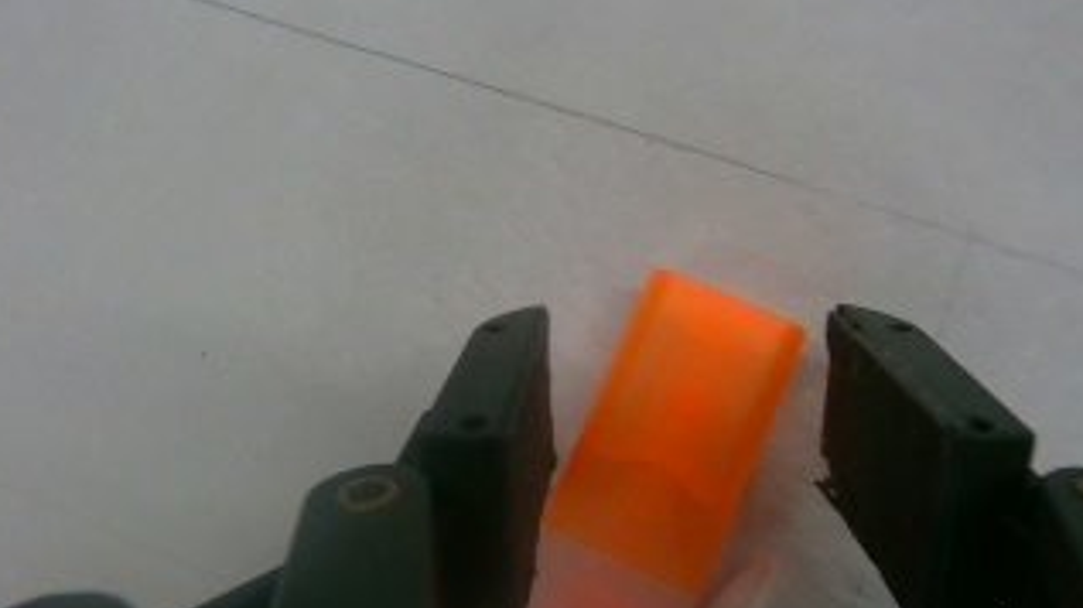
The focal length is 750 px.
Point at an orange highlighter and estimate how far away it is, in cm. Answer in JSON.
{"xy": [654, 486], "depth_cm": 10.0}
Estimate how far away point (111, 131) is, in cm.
13.1
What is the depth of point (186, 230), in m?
0.127
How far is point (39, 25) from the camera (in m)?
0.134
